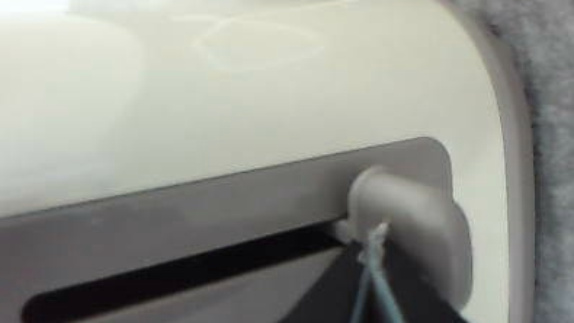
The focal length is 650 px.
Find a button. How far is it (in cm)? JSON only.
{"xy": [410, 208], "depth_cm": 13.4}
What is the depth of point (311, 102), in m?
0.143
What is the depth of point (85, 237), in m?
0.118
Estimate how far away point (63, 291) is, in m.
0.128
